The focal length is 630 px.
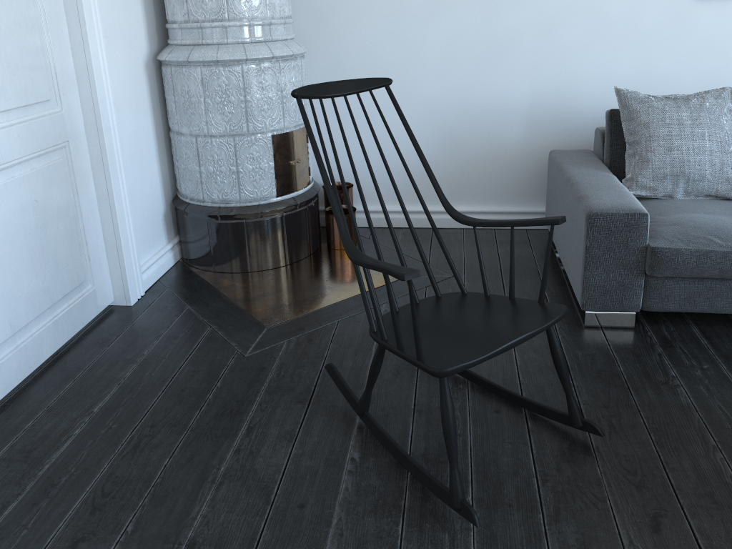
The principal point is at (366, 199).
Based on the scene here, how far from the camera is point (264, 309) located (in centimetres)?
270

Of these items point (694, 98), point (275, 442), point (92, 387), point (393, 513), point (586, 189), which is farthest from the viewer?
point (694, 98)

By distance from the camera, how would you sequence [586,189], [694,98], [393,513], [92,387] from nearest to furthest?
[393,513], [92,387], [586,189], [694,98]

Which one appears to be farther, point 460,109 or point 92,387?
point 460,109

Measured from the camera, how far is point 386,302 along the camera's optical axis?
108 inches

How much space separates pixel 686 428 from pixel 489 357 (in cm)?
76

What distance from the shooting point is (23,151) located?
2201 millimetres

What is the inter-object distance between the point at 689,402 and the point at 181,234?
2348mm

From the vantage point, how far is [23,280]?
86.9 inches

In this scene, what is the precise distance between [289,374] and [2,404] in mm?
961

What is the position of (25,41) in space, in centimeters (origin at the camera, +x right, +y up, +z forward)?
(-120, 56, 221)

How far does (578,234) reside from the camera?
8.08 feet

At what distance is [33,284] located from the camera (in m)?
2.26

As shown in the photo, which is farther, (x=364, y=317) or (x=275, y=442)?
(x=364, y=317)

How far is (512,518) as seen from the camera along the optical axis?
157 centimetres

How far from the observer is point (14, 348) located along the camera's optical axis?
85.2 inches

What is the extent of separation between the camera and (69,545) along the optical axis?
1.54m

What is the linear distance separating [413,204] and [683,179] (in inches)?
56.4

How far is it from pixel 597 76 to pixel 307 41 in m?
1.54

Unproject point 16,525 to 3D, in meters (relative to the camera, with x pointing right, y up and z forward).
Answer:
(-0.89, -0.83, 1.60)

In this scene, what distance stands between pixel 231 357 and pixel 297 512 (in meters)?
0.83

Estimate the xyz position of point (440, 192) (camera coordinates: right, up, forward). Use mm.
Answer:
(242, 22, 2043)

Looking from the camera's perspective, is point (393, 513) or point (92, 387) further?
point (92, 387)
